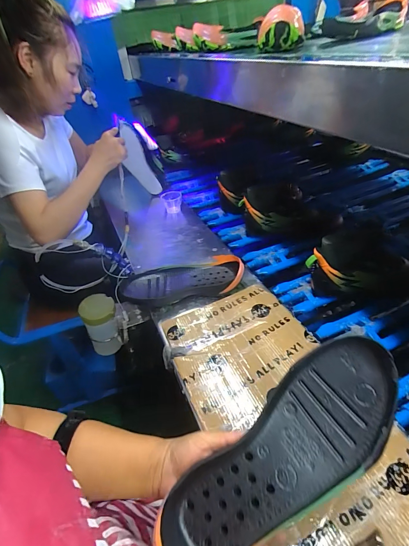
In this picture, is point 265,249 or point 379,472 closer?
point 379,472

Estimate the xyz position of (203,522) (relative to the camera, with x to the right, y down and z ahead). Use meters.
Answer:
(-0.001, 0.241, 0.289)

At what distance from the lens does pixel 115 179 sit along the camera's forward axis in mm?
1092

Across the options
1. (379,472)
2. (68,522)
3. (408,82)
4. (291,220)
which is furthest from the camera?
(291,220)

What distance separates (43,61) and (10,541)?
34.11 inches

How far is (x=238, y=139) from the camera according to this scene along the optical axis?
1596mm

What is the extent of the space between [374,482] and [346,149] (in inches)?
45.01

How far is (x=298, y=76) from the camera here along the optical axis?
0.425 metres

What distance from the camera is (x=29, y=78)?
698 mm

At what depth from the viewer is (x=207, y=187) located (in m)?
1.170

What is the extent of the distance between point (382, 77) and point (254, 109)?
9.31 inches

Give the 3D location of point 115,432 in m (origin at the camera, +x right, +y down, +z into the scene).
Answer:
(-0.107, 0.193, 0.361)

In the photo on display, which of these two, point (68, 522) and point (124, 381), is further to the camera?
point (124, 381)

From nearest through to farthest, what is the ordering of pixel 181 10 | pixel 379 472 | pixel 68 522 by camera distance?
pixel 68 522 < pixel 379 472 < pixel 181 10

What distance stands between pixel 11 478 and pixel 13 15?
88.7 cm

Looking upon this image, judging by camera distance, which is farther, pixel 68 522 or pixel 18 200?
pixel 18 200

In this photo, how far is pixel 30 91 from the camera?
0.707 metres

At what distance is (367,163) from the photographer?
1145mm

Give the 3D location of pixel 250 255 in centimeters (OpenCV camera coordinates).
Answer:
(12.0, -4.5, 78.1)

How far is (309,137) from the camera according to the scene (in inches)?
51.83

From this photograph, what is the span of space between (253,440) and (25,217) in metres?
0.676

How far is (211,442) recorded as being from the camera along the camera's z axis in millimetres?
325

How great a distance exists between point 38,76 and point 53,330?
697 mm
